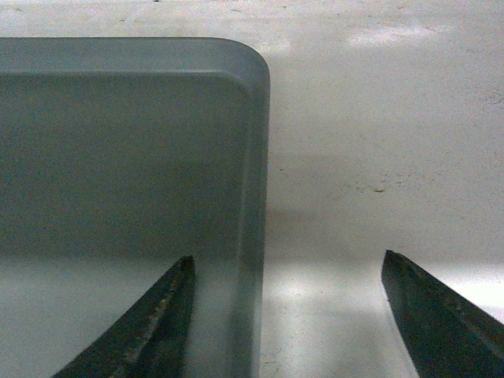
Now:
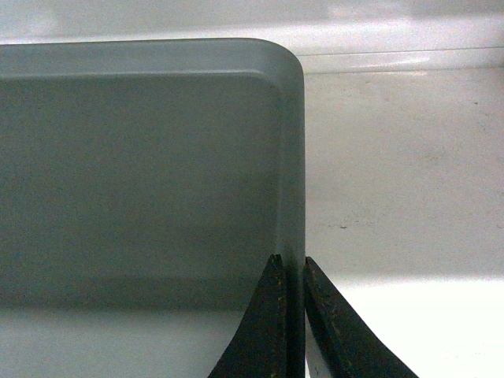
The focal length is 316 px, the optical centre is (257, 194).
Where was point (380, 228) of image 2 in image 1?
[437, 193]
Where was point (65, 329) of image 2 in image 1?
out of view
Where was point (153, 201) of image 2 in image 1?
out of view
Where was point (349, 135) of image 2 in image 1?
[379, 70]
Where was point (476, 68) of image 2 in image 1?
out of view
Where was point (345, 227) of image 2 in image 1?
[382, 190]
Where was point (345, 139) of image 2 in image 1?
[374, 75]
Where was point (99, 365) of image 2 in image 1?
out of view
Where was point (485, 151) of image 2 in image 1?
out of view
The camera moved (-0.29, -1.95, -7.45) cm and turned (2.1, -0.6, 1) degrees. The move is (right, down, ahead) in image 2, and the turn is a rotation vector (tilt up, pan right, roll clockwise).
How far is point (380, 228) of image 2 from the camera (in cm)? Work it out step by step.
Match in image 1: (437, 193)
Lens distortion: small
With the camera's turn undone = (437, 193) rotated by (-2.1, 0.6, -1) degrees = (442, 201)
Disparity in x = 442 − 380 = 62 px
Pixels from centre = 442 − 257 = 185 px
Depth = (focal length × move right − pixels from centre × move ahead) ÷ disparity = (316 × (-0.29) − 185 × (-7.45)) ÷ 62 = (-91.64 − (-1378.25)) ÷ 62 = 1286.61 ÷ 62 = 20.8 cm
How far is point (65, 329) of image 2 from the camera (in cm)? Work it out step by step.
Match in image 1: out of view, so can't triangulate
Estimated depth ≈ 9.9 cm
